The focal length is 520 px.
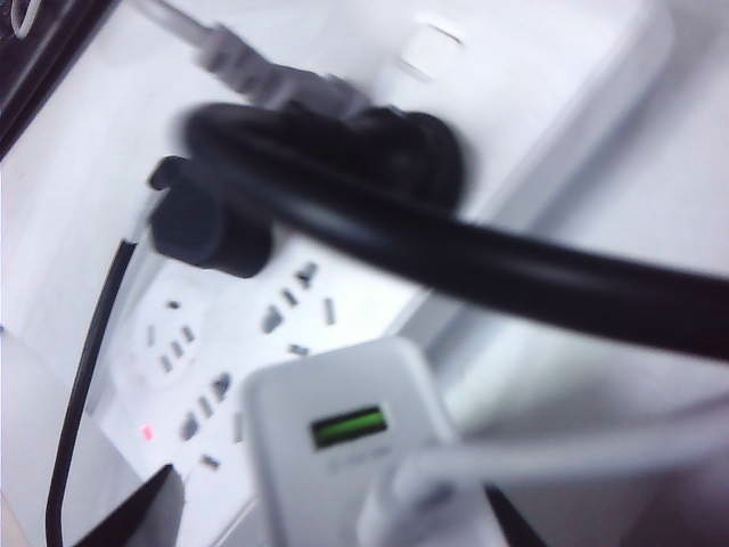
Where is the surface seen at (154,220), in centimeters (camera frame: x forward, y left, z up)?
(16.1, 6.7, 1.6)

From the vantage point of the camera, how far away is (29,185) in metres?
0.351

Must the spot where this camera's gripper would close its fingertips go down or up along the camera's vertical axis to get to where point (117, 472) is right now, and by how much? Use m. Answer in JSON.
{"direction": "down", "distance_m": 0.059}

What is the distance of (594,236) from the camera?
0.440 feet

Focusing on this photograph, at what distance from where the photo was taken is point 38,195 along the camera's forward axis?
0.338m

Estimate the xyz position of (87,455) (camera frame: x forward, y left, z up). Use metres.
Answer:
(0.262, 0.143, -0.092)

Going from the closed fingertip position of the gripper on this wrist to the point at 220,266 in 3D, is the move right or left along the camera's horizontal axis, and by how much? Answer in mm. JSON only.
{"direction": "left", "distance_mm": 34}

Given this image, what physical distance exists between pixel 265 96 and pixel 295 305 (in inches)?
2.21

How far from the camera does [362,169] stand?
11.1 centimetres

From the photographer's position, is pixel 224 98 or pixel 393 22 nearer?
pixel 393 22

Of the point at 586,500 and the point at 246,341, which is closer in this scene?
the point at 586,500

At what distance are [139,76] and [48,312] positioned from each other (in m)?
0.143

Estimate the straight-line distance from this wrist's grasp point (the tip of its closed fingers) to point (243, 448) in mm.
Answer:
57

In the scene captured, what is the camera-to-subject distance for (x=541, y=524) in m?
0.124

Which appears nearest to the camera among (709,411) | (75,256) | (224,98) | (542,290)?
(542,290)

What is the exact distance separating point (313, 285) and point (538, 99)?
2.90 inches

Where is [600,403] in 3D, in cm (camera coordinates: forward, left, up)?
(12.4, -5.5, -3.1)

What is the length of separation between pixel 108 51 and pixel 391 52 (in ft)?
0.870

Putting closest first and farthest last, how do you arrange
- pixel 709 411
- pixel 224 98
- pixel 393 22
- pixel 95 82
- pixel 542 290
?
pixel 542 290
pixel 709 411
pixel 393 22
pixel 224 98
pixel 95 82

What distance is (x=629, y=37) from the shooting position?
4.36 inches

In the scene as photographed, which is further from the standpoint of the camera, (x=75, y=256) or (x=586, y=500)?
(x=75, y=256)

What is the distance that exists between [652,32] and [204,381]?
148 mm

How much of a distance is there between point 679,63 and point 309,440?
128 mm

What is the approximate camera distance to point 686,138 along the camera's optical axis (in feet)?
0.417

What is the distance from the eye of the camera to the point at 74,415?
23.8 centimetres

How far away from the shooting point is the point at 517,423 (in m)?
0.134

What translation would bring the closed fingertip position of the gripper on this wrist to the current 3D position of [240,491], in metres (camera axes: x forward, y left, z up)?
(0.046, 0.027, -0.023)
